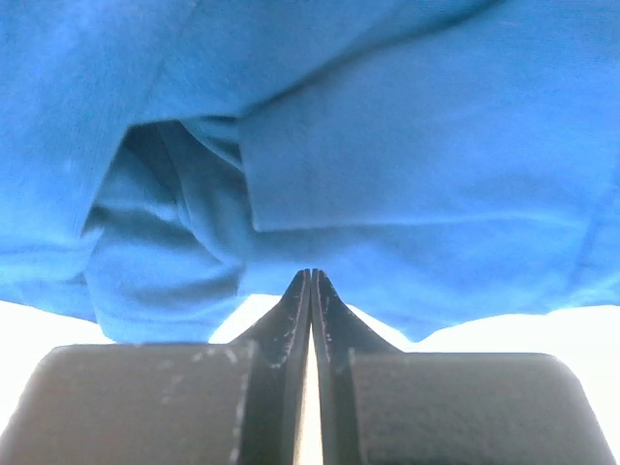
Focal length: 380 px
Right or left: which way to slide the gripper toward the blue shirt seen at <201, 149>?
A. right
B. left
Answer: B
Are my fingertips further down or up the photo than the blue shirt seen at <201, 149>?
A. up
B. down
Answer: B
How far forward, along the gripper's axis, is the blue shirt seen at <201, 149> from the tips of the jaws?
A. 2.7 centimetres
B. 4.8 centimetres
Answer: A
